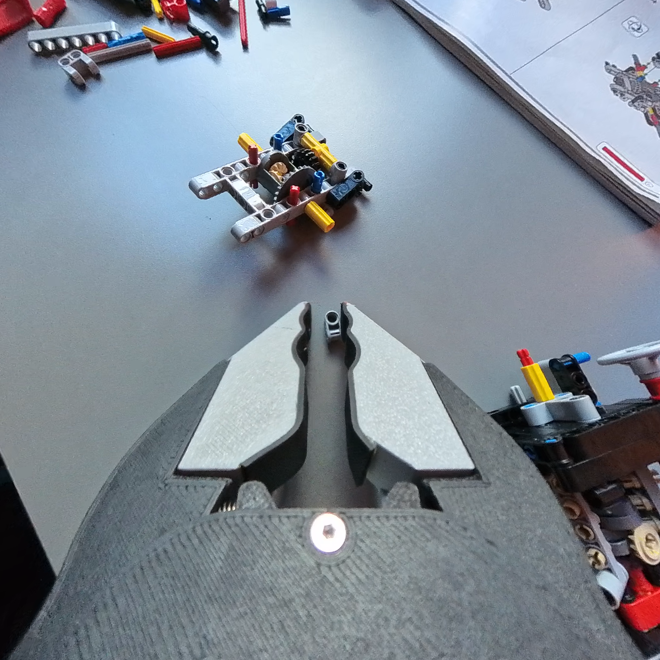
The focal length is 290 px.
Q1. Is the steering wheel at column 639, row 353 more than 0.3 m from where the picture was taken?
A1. Nope.

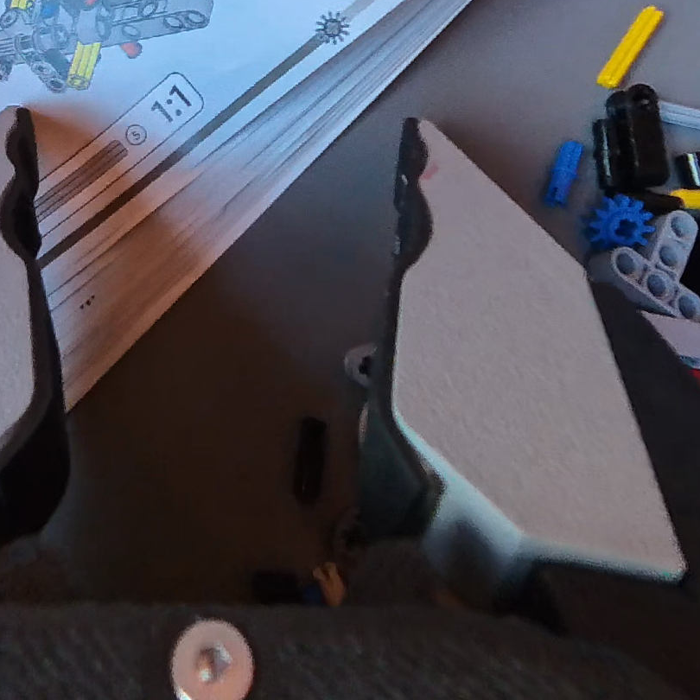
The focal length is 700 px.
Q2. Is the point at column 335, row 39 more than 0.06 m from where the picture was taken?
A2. Yep.

